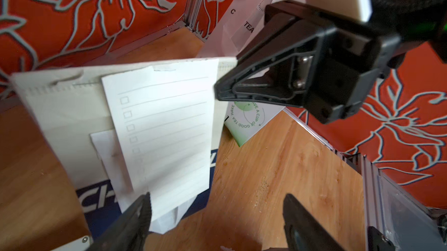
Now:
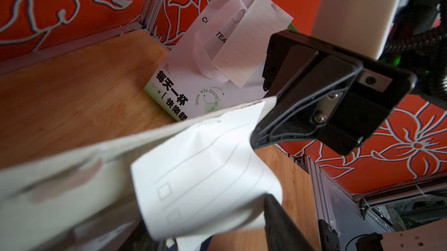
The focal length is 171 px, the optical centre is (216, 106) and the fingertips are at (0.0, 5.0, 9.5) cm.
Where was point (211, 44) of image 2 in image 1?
[239, 35]
